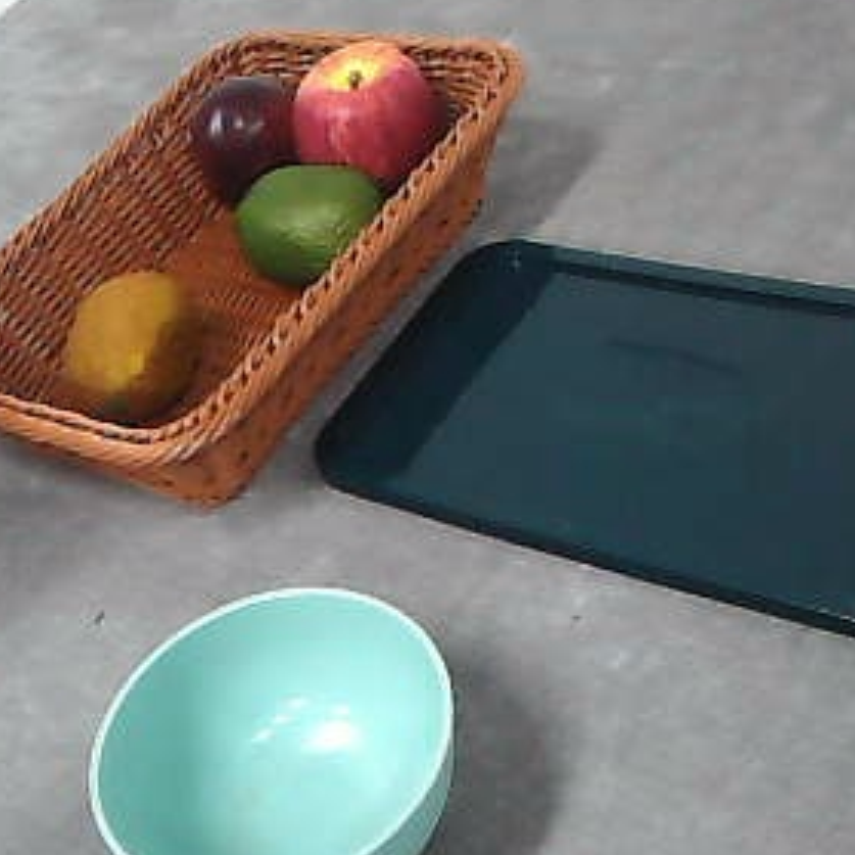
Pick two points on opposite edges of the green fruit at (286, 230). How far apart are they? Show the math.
Real size ≈ 6.3 cm
Endpoints: (253, 266), (348, 165)
Size in pixels = √((348 − 253)² + (266 − 165)²) = 139 px
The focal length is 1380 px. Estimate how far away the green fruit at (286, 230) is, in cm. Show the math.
Depth = focal length × real size ÷ size in pixels = 1380 × 6.3 ÷ 139 = 62.5 cm
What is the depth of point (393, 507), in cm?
56.5
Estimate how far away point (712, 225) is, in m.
0.63
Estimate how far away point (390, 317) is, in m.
0.65
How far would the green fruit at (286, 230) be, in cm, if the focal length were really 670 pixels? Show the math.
Depth = focal length × real size ÷ size in pixels = 670 × 6.3 ÷ 139 = 30.4 cm
